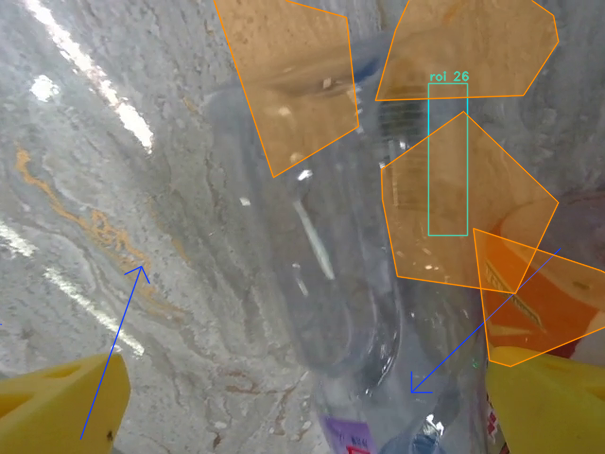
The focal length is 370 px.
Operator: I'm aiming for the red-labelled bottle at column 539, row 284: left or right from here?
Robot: right
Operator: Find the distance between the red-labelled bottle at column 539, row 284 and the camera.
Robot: about 9.6 cm
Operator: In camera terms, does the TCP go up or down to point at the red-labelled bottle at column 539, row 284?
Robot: up
